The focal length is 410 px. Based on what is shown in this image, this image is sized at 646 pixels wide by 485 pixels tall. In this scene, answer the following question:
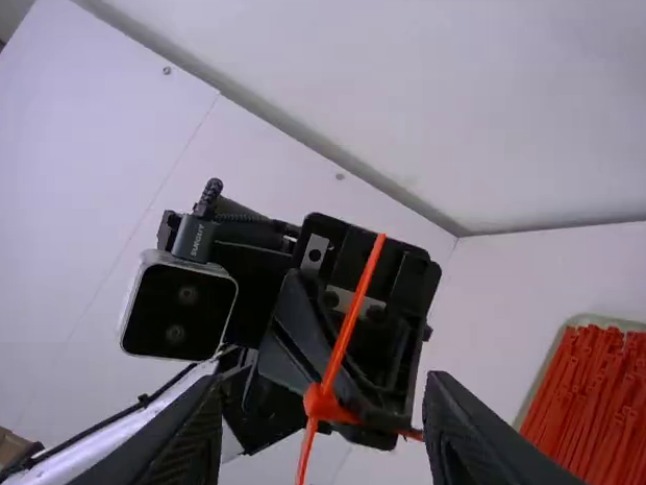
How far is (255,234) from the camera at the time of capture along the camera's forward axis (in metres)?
0.25

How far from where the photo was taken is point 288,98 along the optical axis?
0.81 metres

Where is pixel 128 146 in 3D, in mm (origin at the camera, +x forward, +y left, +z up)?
(809, 386, 190)

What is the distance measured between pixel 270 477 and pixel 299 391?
0.81 meters

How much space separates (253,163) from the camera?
852 millimetres

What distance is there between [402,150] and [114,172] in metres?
0.56

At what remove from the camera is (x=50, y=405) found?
765 mm

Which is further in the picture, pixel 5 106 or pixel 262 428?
pixel 5 106

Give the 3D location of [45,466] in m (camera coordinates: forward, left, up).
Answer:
(0.284, 0.196, -0.158)

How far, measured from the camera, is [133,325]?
0.16 metres

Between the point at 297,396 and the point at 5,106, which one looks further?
the point at 5,106

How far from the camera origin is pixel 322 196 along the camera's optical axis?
0.88 m

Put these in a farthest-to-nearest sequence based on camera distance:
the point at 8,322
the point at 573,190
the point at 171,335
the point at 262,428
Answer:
the point at 8,322 → the point at 573,190 → the point at 262,428 → the point at 171,335

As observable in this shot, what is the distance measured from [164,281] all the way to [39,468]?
0.23 meters

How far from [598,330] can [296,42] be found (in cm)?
54.6

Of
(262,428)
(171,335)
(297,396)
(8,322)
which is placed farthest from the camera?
(8,322)

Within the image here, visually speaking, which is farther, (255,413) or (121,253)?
(121,253)

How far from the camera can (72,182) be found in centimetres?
78.9

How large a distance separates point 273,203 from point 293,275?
0.69 meters

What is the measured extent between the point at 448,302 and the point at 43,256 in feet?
2.60

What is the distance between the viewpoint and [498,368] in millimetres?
575

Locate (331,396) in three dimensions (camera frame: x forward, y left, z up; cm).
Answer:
(11.9, -0.3, -4.5)

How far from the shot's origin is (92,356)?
2.565ft
